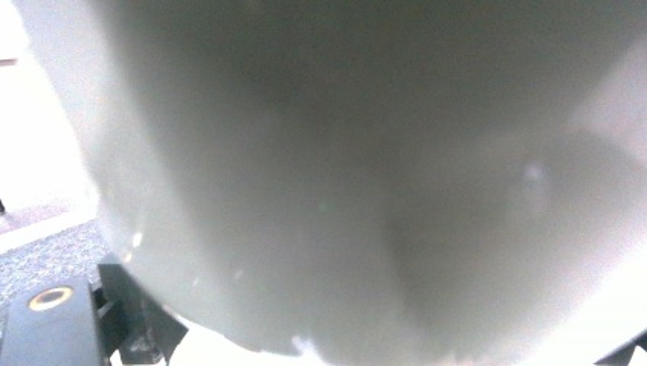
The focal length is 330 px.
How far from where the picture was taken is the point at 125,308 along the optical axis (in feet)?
0.24
